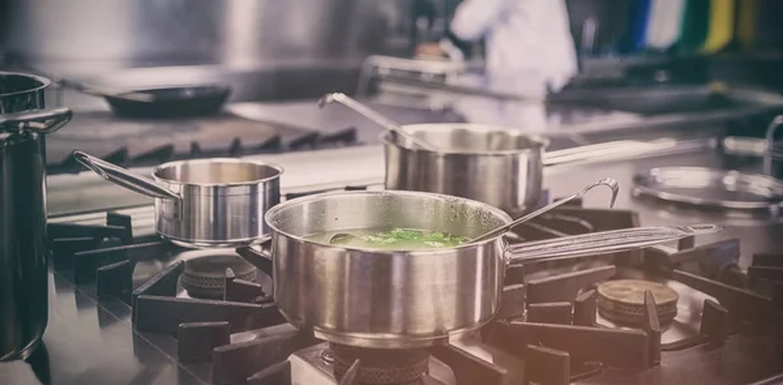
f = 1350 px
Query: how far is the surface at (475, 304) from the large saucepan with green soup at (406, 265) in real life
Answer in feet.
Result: around 0.3 ft
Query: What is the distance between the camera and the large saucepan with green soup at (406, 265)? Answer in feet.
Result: around 4.4 ft
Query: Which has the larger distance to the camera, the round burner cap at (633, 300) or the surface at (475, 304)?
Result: the round burner cap at (633, 300)
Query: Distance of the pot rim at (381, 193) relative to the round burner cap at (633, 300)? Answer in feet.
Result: around 1.1 ft
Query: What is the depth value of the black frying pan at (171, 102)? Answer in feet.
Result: around 9.2 ft
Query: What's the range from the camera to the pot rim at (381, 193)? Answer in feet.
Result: around 5.2 ft
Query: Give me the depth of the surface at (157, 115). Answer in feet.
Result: around 9.2 ft
